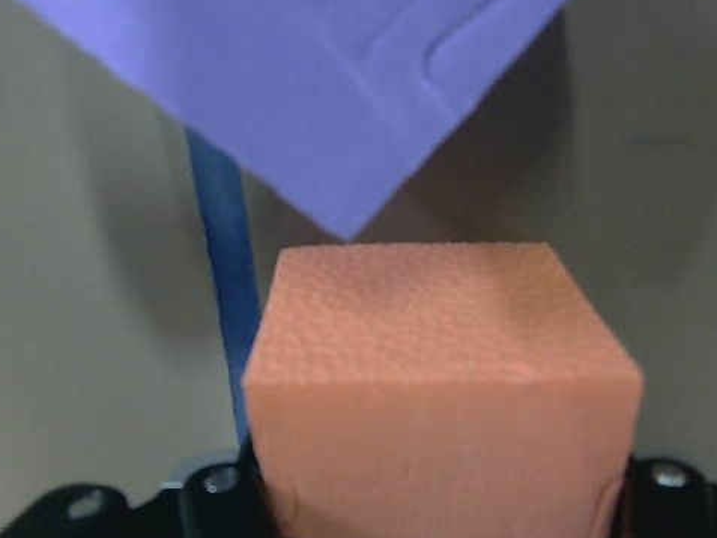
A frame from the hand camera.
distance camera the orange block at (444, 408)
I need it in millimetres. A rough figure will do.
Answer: 104
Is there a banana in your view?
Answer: No, there isn't one.
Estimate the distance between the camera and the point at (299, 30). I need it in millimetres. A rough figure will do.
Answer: 84
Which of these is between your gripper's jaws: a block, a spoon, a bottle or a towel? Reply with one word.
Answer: Block
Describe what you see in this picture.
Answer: An orange block with a textured top sits between the black jaws of my gripper, with a flat purple object pointing down from above and a blue strip running along a grey surface behind.
